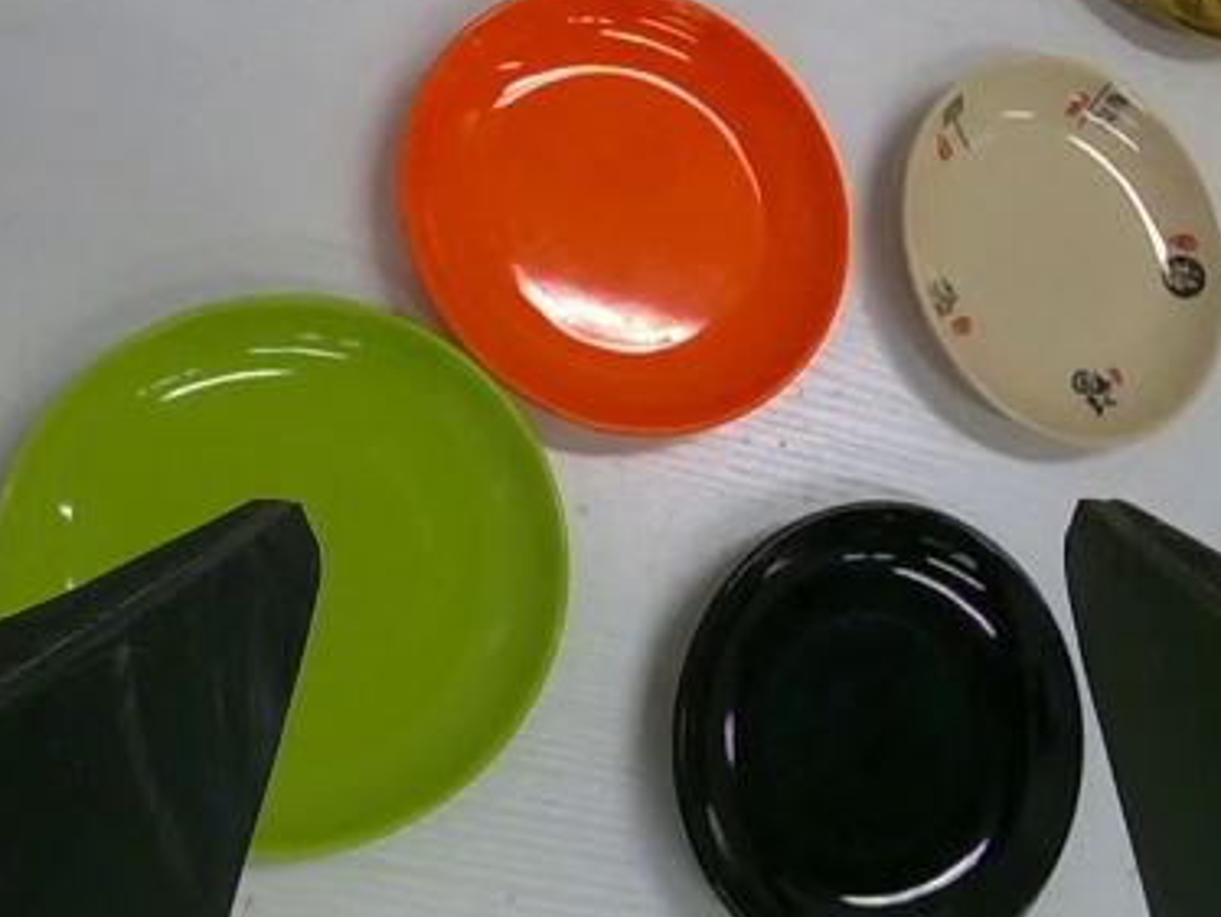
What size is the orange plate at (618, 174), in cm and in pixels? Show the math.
Real span ≈ 15.0 cm
Opposite edges: (455, 40), (792, 377)
Span in pixels = sqrt((792 - 455)^2 + (377 - 40)^2) = 477 px
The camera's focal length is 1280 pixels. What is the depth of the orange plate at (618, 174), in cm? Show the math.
Depth = focal length * real span / span in pixels = 1280 * 15.0 / 477 = 40.3 cm
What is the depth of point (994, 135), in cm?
48.6
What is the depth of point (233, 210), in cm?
36.9
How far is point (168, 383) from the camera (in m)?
0.34
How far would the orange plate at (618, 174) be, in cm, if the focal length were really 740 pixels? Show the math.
Depth = focal length * real span / span in pixels = 740 * 15.0 / 477 = 23.3 cm
